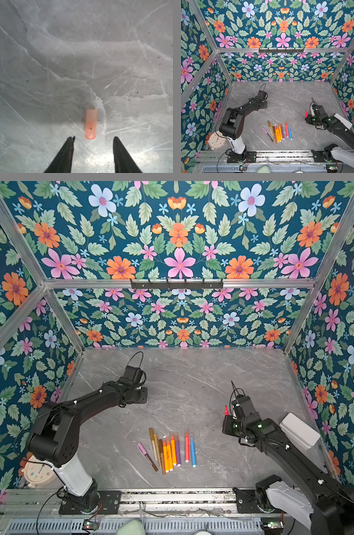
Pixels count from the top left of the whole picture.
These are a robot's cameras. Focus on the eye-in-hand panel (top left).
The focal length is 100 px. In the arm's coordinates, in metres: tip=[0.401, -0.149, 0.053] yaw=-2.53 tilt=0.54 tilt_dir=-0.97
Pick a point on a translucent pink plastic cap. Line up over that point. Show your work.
Translucent pink plastic cap: pixel (90, 124)
Going straight down, the gripper lands at: (92, 130)
Gap right in the picture ≈ -0.002 m
Gap up in the picture ≈ 0.008 m
Picture right, in the arm's axes = (cos(yaw), sin(yaw)) = (cos(-2.53), sin(-2.53)) = (-0.819, -0.574)
Picture up, in the arm's axes = (-sin(yaw), cos(yaw)) = (0.574, -0.819)
Move = gap right · picture right + gap up · picture up = -0.002 · (-0.819, -0.574) + 0.008 · (0.574, -0.819) = (0.006, -0.005) m
Target = tip + move = (0.401, -0.149) + (0.006, -0.005) = (0.407, -0.154) m
Distance to move = √(0.006² + (-0.005)²) = 0.008 m
Already lined up (within 0.02 m)? 0.008 < 0.02, so yes
